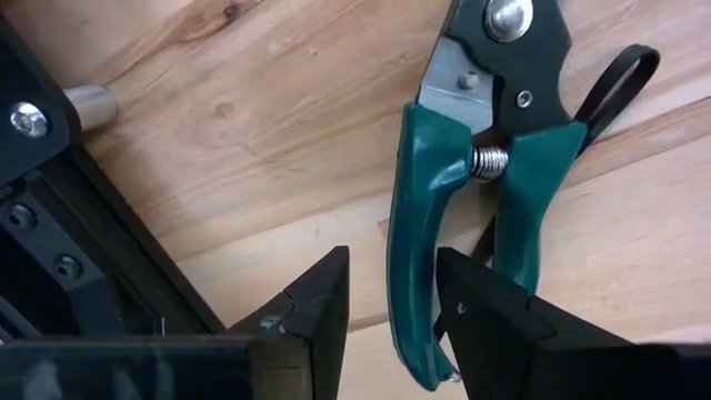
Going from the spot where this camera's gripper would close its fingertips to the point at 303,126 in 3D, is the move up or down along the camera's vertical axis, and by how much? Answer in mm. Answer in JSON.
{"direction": "up", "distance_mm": 48}

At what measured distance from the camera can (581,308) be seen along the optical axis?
0.17 m

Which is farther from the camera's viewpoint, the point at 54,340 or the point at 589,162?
the point at 589,162

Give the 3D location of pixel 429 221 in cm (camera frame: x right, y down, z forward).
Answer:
(2.2, 0.6, 11.2)

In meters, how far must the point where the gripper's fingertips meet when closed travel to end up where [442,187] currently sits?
0.03

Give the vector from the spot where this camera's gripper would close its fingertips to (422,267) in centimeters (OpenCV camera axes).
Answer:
(1.1, 0.2, 0.6)

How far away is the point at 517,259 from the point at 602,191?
0.05m

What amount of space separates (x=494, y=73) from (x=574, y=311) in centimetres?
12.5

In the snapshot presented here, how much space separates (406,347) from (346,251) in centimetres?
4.9

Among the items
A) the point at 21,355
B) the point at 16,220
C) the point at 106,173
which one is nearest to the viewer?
the point at 21,355

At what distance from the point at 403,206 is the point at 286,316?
5.9cm

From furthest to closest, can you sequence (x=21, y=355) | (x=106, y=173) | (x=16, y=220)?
(x=106, y=173), (x=16, y=220), (x=21, y=355)

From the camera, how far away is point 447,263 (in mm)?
90

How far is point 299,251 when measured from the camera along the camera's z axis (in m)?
0.16

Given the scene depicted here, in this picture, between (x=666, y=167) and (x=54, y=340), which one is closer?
(x=54, y=340)

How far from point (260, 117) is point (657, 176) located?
0.15 m

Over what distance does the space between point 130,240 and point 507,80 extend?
0.15m

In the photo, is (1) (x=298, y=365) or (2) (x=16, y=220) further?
(2) (x=16, y=220)

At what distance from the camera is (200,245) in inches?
6.56

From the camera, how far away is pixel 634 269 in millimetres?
155

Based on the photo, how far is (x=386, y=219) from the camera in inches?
5.96

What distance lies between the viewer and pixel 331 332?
0.248ft

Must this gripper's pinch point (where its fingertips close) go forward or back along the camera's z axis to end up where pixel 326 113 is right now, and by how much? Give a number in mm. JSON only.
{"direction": "forward", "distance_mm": 25}

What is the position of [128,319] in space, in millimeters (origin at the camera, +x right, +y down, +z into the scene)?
(-89, 45, 139)

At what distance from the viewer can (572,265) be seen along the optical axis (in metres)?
0.16

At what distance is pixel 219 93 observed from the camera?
0.14 m

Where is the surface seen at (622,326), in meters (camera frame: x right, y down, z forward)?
(0.126, 0.059, 0.169)
